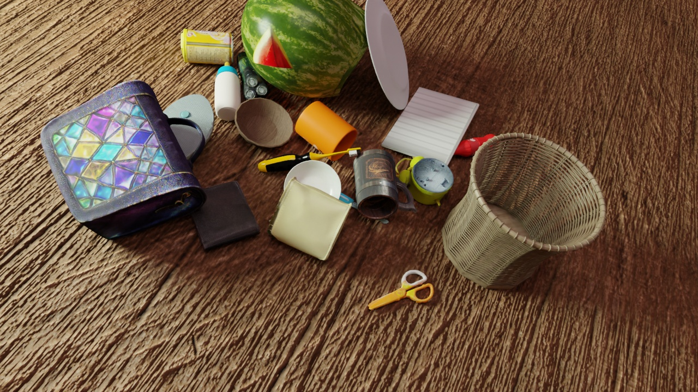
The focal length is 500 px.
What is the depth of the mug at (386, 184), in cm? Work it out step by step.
Opposite edges: (380, 149), (380, 219)
Physical size: about 13.0 cm
Size in pixels = 219 - 149 = 70 px
Depth = focal length * physical size / size in pixels = 500 * 13.0 / 70 = 92.9 cm
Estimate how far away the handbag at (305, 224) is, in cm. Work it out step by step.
Opposite edges: (277, 205), (339, 234)
Physical size: about 11.7 cm
Size in pixels = sqrt((339 - 277)^2 + (234 - 205)^2) = 68 px
Depth = focal length * physical size / size in pixels = 500 * 11.7 / 68 = 86.0 cm
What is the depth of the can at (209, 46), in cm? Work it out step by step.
Opposite edges: (180, 45), (233, 48)
Physical size: about 11.1 cm
Size in pixels = sqrt((233 - 180)^2 + (48 - 45)^2) = 53 px
Depth = focal length * physical size / size in pixels = 500 * 11.1 / 53 = 104.7 cm
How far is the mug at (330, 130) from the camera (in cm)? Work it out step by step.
Opposite edges: (303, 110), (351, 147)
Physical size: about 12.1 cm
Size in pixels = sqrt((351 - 303)^2 + (147 - 110)^2) = 61 px
Depth = focal length * physical size / size in pixels = 500 * 12.1 / 61 = 99.2 cm
